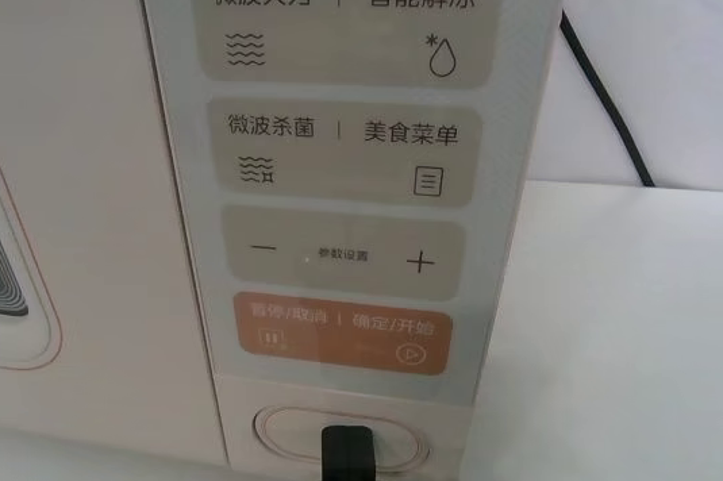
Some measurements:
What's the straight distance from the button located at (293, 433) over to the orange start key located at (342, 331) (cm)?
Roughly 4.9 cm

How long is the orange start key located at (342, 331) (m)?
Roughly 0.059 m

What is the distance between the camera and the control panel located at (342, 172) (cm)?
Roughly 11.9 cm

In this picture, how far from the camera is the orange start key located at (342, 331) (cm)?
Roughly 14.5 cm

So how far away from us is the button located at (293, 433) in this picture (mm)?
Roughly 174 mm

